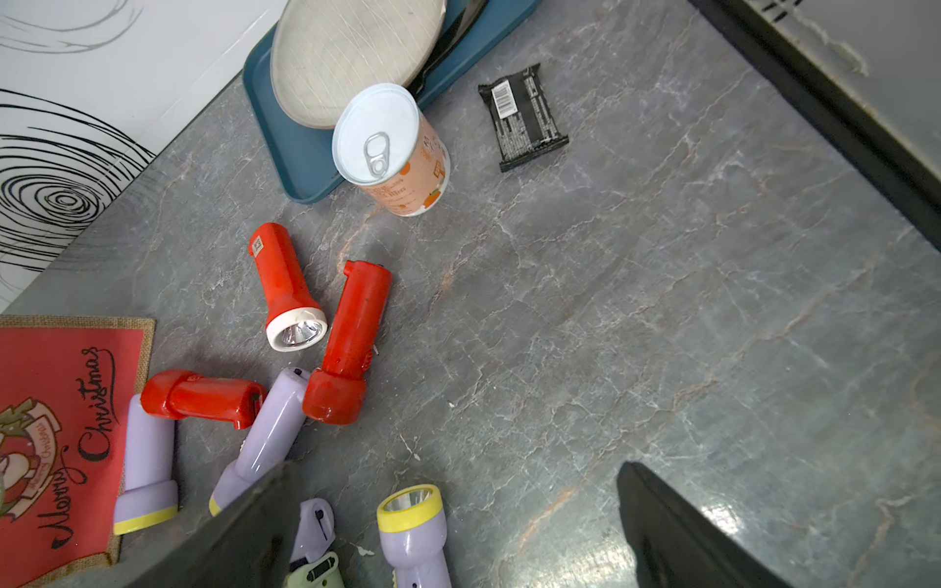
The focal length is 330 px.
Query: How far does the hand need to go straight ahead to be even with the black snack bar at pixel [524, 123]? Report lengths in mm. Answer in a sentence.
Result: Measured along the approach axis, the fingertips are short of the black snack bar at pixel [524, 123] by 222 mm.
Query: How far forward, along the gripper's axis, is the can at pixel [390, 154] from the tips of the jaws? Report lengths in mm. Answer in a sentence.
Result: The forward offset of the can at pixel [390, 154] from the gripper's fingertips along the gripper's axis is 193 mm.
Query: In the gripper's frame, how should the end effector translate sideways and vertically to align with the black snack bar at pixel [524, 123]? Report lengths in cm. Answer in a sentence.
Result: To center the black snack bar at pixel [524, 123] on the tool axis, the gripper moves 4.7 cm right and 8.4 cm up.
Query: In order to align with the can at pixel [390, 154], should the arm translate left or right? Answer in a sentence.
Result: To line up with the can at pixel [390, 154], the gripper must shift left.
